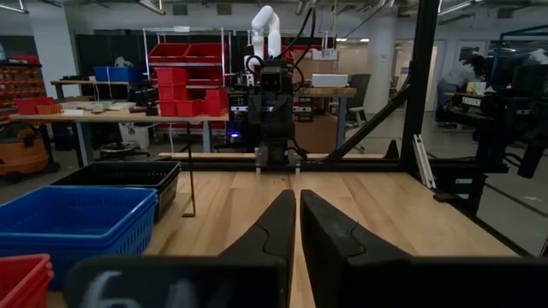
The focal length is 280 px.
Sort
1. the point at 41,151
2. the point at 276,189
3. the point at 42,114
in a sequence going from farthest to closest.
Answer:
the point at 41,151, the point at 42,114, the point at 276,189

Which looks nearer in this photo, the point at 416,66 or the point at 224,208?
the point at 224,208

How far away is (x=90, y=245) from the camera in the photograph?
0.256 m

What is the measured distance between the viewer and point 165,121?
2.243 meters

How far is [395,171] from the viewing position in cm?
81.7

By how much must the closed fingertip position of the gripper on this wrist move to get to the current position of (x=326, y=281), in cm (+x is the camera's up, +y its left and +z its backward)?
(-1.4, -0.3, 3.7)

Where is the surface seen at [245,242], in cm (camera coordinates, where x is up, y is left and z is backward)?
(-2.0, 0.7, -6.5)

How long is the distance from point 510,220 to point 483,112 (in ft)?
7.193

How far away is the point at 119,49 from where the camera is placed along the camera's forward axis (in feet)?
14.857

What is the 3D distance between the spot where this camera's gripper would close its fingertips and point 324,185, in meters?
0.614

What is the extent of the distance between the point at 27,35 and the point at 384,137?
5.929m

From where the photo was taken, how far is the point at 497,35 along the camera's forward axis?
4.710 meters

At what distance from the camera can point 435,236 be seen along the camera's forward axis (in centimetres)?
48.7

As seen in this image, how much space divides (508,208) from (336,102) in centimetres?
189.3

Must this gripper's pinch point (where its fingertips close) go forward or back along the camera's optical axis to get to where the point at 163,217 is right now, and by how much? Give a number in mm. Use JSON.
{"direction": "forward", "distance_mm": 335}

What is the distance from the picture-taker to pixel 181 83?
2.293 metres

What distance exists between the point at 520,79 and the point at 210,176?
864 mm

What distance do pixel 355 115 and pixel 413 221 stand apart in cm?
381.3

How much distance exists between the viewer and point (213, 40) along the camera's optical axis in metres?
4.564

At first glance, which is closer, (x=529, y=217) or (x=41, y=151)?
(x=529, y=217)

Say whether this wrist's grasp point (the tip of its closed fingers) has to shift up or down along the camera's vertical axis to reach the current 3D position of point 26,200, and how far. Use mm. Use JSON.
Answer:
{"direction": "down", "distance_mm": 34}

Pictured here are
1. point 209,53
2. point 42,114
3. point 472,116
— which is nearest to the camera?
point 472,116

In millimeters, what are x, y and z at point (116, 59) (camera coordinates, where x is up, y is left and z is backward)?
(1565, 2557, -4422)

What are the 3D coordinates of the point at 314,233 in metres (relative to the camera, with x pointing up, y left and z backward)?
(-0.023, -0.011, -0.081)

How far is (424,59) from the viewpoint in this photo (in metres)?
0.728

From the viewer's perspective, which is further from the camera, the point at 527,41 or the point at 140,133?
the point at 527,41

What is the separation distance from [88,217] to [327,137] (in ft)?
7.981
